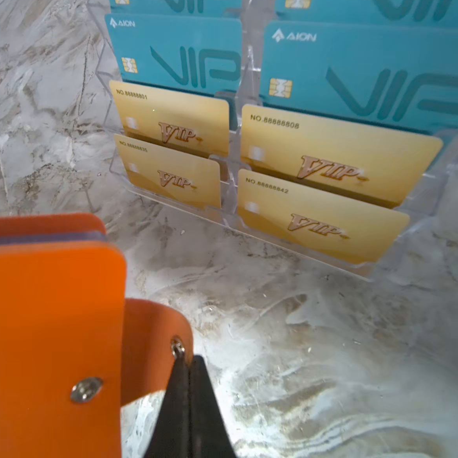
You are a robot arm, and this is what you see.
the gold credit card at (337, 225) approach depth from the jaw tips:
6.7 cm
lateral gap from the fingertips to the gold credit card at (337, 225):
8.3 cm right
vertical TCP jog to the gold credit card at (337, 225) in wrist frame:
2.0 cm up
